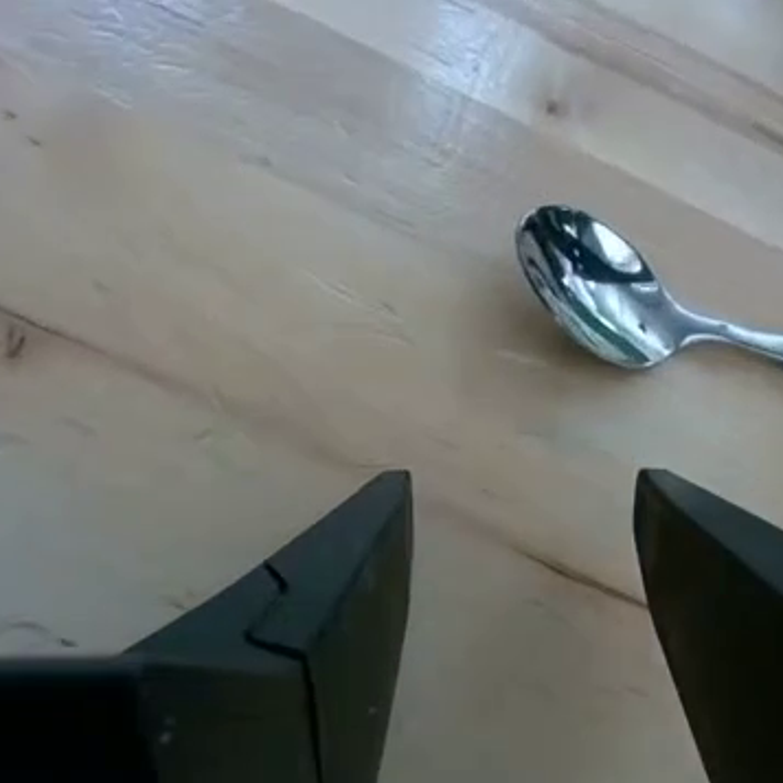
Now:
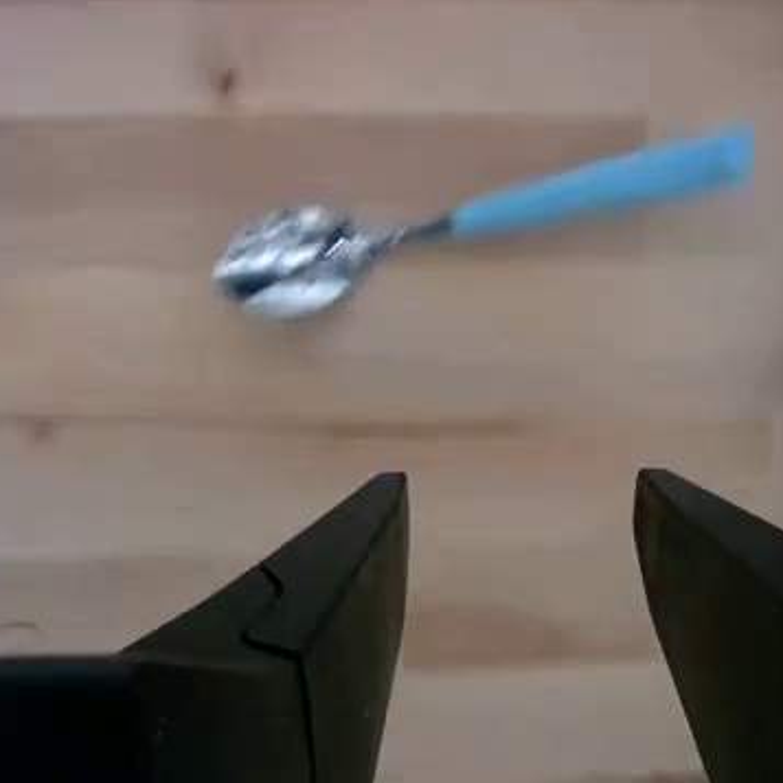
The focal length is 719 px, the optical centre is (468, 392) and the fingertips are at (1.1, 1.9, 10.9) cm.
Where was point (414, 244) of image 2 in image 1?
[741, 350]
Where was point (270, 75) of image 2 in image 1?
[595, 125]
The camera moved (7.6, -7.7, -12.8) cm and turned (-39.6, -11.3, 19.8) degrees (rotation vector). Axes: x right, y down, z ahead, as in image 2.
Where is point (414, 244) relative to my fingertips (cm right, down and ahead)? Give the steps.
Same point in image 1: (741, 350)
Lens distortion: small
Corrected for the turn = (741, 350) rotated by (39.6, 11.3, -19.8) degrees = (931, -535)
Shift in y = -535 - 244 = -779 px
Pixels from centre = -535 - 392 = -927 px
Depth = (focal length · move down - pixels from centre · move ahead) / shift = (719 · (-7.7) - (-927) · (-12.8)) / (-779) = (-5536.3 - 11865.6) / (-779) = -17401.9 / (-779) = 22.3 cm
Right of the camera = (x - centre x) · depth / focal length = (414 - 468) · 22.3 / 719 = -1.7 cm
Down from the camera = (y - centre y) · depth / focal length = (244 - 392) · 22.3 / 719 = -4.6 cm
From the fingertips = (right, down, depth) - fingertips = (-1.7, -4.6, 22.3) - (1.1, 1.9, 10.9) = (-2.8, -6.5, 11.4) cm
Between the fingers? no
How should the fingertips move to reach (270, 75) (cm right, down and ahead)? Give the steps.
Same point in image 1: (595, 125)
Lens distortion: small
Corrected for the turn = (595, 125) rotated by (39.6, 11.3, -19.8) degrees = (598, -1033)
Shift in y = -1033 - 75 = -1108 px
Pixels from centre = -1033 - 392 = -1425 px
Depth = (focal length · move down - pixels from centre · move ahead) / shift = (719 · (-7.7) - (-1425) · (-12.8)) / (-1108) = (-5536.3 - 18240) / (-1108) = -23776.3 / (-1108) = 21.5 cm
Right of the camera = (x - centre x) · depth / focal length = (270 - 468) · 21.5 / 719 = -5.9 cm
Down from the camera = (y - centre y) · depth / focal length = (75 - 392) · 21.5 / 719 = -9.5 cm
From the fingertips = (right, down, depth) - fingertips = (-5.9, -9.5, 21.5) - (1.1, 1.9, 10.9) = (-7.0, -11.4, 10.6) cm
Between the fingers? no
